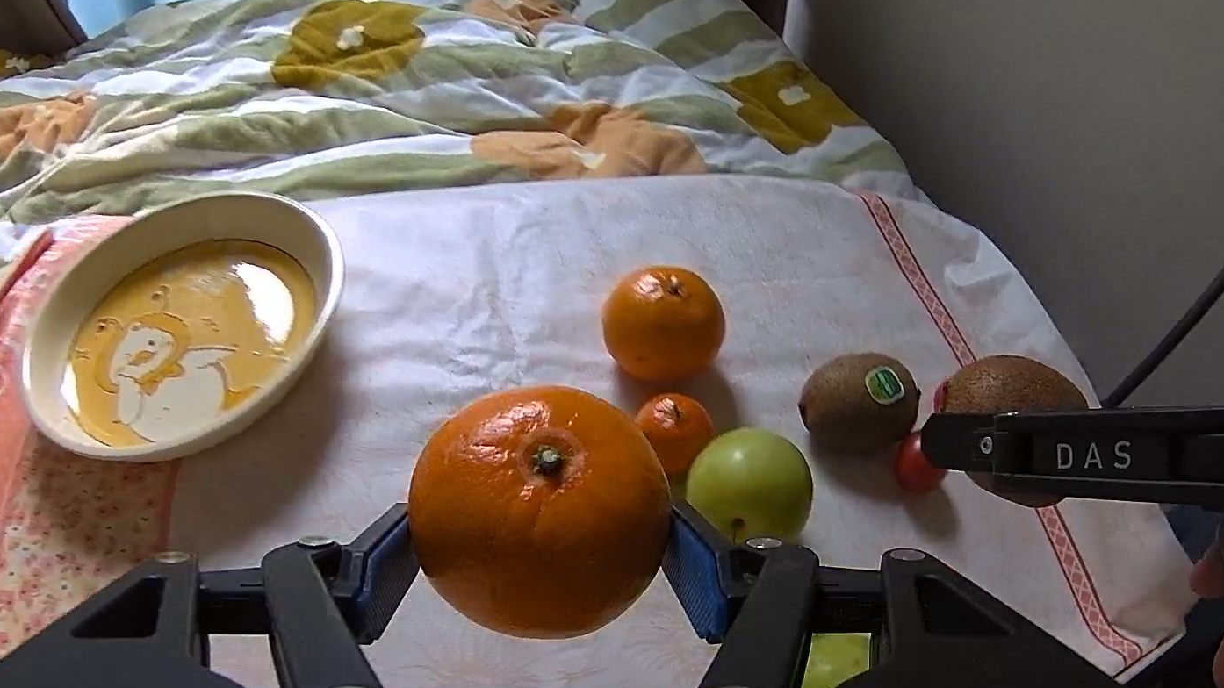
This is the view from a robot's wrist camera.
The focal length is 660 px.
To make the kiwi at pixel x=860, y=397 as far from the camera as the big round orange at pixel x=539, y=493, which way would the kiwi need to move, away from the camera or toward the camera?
toward the camera
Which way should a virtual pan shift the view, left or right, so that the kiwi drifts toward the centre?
right
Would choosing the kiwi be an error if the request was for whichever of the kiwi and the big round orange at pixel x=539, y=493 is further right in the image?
no
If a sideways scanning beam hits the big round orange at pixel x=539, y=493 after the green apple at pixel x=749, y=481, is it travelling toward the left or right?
left
